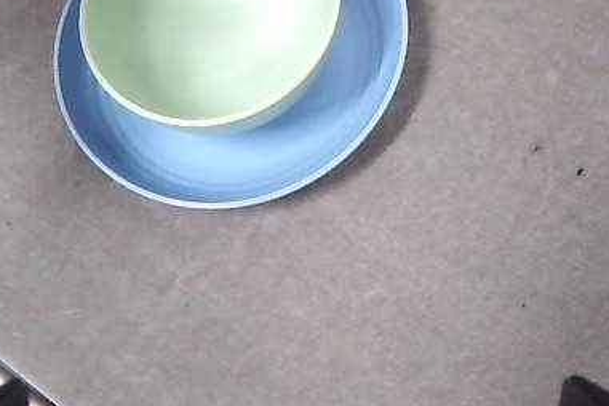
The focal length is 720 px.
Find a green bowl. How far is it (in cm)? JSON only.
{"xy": [208, 18], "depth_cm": 43.9}
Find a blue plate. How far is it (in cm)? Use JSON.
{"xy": [202, 170], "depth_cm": 41.9}
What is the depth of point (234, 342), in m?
0.394
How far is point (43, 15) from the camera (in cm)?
47.3
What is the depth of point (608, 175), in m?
0.387
